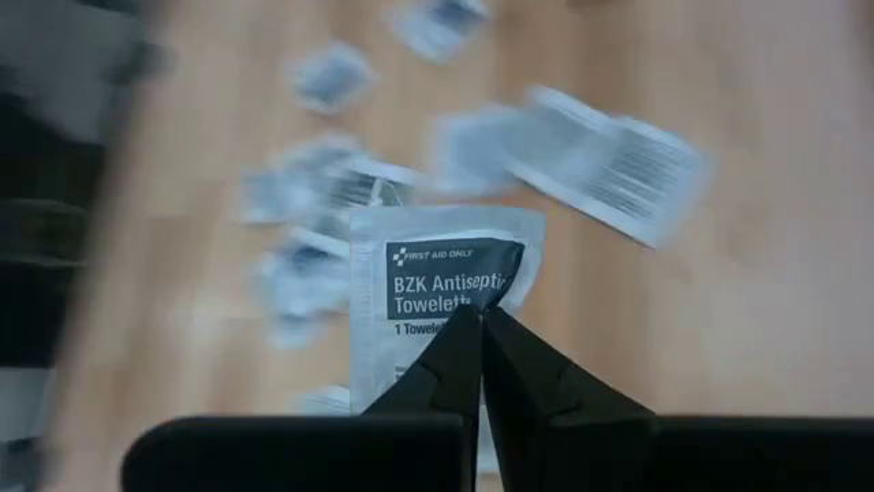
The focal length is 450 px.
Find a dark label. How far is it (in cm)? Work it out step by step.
Pixel: (451, 272)
Edges: (388, 281), (515, 276)
Span in pixels = √((515 − 388)² + (281 − 276)²) = 127 px
True span ≈ 3.1 cm
Distance = focal length × true span ÷ span in pixels = 450 × 3.1 ÷ 127 = 11.0 cm
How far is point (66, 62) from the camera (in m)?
0.402
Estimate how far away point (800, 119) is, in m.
0.206
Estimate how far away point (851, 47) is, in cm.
20.7
